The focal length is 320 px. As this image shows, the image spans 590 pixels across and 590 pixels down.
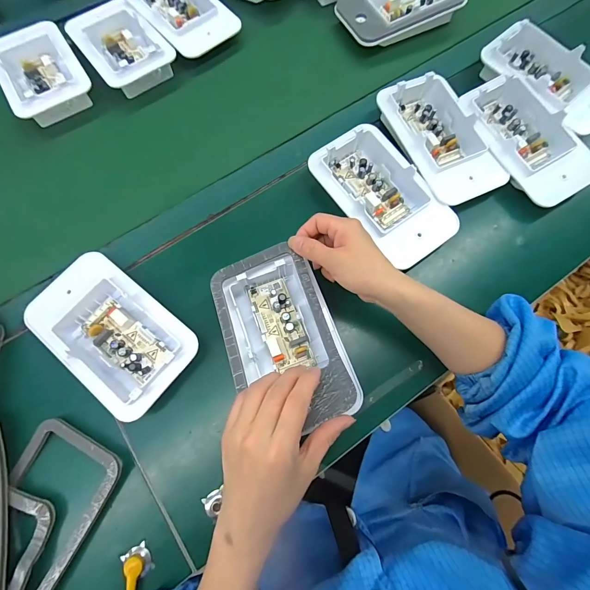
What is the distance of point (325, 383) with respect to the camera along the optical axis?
0.282 meters

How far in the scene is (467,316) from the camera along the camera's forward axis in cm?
29.5

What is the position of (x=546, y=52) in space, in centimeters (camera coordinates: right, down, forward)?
(34.2, -32.8, 43.7)

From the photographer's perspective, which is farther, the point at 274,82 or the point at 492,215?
the point at 274,82

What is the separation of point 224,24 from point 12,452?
599mm

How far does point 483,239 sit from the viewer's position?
0.388 metres

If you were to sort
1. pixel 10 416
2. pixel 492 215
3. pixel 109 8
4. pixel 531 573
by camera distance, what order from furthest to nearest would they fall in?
1. pixel 109 8
2. pixel 492 215
3. pixel 10 416
4. pixel 531 573

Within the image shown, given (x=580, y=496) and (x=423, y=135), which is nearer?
(x=580, y=496)

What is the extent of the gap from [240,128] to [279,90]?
8.4 centimetres

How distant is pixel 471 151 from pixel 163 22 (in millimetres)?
470

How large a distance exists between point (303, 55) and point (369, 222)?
331 mm

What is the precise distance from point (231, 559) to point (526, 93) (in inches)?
23.06

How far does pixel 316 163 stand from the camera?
1.253 feet

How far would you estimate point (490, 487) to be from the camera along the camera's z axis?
519 mm

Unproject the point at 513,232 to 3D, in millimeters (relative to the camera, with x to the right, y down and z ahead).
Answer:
(264, -75, 390)

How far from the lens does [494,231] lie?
395mm

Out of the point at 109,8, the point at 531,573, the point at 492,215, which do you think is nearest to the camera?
the point at 531,573

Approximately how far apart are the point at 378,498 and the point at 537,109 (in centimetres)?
53.2

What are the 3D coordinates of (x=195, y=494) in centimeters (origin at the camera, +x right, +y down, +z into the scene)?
(-9.6, 19.2, 30.9)

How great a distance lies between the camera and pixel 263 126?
0.528 metres

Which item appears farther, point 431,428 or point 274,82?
point 431,428

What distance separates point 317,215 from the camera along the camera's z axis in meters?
0.319

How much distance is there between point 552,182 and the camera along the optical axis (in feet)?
1.269
